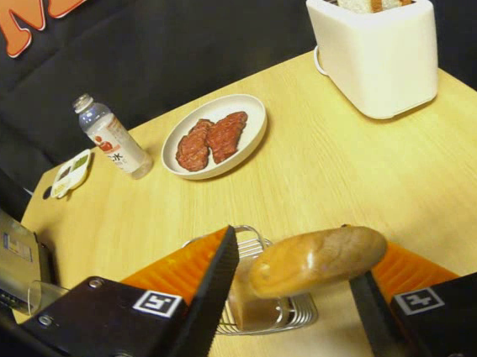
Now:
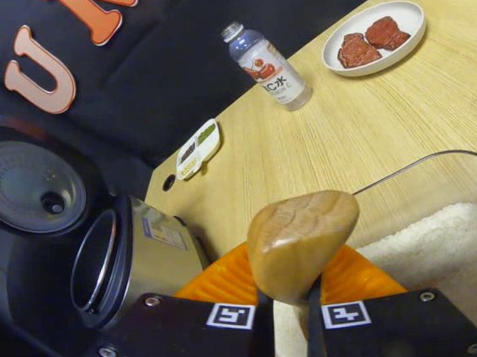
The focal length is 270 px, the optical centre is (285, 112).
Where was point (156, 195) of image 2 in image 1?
[37, 199]
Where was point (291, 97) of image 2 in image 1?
[129, 170]
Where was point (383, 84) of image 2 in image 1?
[192, 194]
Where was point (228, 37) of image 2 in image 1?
[78, 108]
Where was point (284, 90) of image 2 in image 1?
[122, 164]
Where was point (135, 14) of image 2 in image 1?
[41, 38]
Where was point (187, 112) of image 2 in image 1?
[73, 133]
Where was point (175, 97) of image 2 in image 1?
[65, 118]
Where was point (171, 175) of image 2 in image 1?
[50, 186]
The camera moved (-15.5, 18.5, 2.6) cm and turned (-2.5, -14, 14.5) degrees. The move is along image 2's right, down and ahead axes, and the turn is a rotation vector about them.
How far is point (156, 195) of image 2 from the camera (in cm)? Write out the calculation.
In image 1: (37, 199)
Lens distortion: too large to triangulate
Depth ≈ 66.3 cm
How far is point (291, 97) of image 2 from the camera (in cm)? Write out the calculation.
In image 1: (129, 170)
Lens distortion: too large to triangulate
Depth ≈ 45.7 cm
